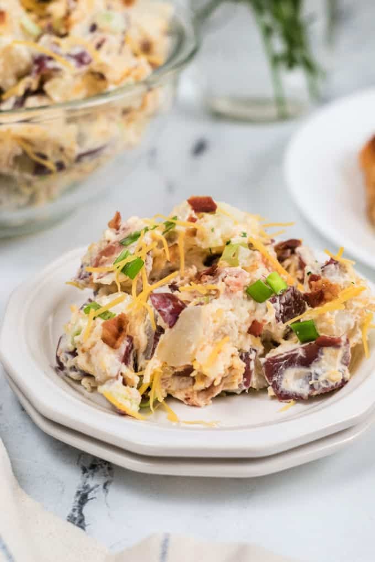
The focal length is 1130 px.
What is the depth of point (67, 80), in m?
0.607
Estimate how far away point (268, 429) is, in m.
0.440
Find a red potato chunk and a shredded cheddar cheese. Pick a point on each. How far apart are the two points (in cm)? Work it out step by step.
Red potato chunk: at (308, 368), depth: about 46.7 cm
Shredded cheddar cheese: at (331, 304), depth: about 47.0 cm
Difference across the image: about 2.8 cm
Depth difference = 47.0 - 46.7 = 0.3 cm
Total distance = sqrt(difference across the image^2 + depth difference^2) = sqrt(2.8^2 + 0.3^2) = 2.8 cm
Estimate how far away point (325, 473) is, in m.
0.468
